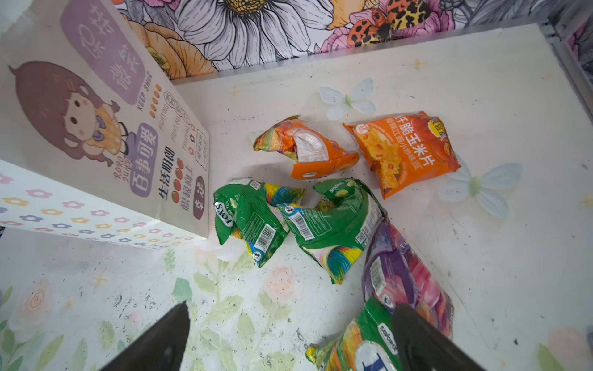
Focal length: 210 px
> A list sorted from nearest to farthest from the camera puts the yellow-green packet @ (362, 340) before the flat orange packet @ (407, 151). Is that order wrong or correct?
correct
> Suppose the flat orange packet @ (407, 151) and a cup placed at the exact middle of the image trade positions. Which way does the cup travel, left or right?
right
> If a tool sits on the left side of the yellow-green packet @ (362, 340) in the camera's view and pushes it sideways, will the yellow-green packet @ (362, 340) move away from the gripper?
yes
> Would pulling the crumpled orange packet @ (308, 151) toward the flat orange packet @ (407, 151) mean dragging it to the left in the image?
no
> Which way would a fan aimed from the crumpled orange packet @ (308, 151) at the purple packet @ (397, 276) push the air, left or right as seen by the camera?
right
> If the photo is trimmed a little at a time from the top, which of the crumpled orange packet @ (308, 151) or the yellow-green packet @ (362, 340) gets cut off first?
the crumpled orange packet
